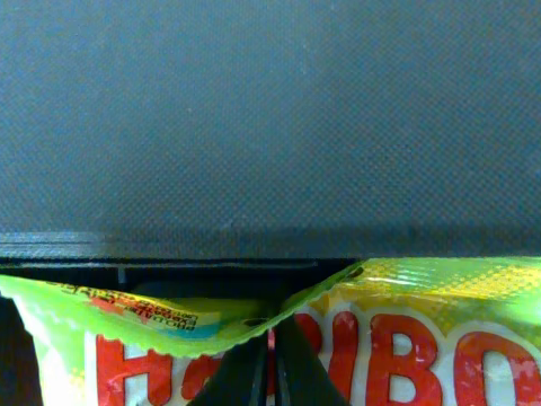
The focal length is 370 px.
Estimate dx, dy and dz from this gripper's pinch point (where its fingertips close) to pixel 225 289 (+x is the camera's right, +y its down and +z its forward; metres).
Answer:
(-0.011, -0.011, 0.001)

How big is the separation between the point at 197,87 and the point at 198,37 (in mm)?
12

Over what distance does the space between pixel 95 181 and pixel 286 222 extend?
3.5 cm

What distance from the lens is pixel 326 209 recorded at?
2.38 inches

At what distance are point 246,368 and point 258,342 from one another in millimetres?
12

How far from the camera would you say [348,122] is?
64mm

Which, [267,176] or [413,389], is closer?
[267,176]

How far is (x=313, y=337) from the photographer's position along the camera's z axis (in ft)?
0.29

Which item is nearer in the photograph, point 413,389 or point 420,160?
point 420,160

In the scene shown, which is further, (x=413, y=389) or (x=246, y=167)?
(x=413, y=389)

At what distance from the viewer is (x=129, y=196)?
2.52 inches

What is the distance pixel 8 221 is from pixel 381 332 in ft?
0.27

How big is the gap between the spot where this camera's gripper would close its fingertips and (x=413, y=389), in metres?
0.04

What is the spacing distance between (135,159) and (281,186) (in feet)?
0.09

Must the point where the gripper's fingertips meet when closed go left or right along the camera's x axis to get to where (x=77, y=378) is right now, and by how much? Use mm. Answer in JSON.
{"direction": "left", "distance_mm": 45}

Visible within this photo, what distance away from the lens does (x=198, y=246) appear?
0.06 m

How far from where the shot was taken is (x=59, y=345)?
85 mm

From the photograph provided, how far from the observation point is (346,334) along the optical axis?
0.09 m

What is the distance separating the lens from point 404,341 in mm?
89

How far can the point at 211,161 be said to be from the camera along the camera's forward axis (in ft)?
0.21

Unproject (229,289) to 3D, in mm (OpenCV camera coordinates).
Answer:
(-11, 23, 96)

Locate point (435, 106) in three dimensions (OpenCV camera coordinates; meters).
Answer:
(0.029, -0.017, 0.064)

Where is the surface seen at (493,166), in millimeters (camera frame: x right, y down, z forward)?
(37, -6, 60)
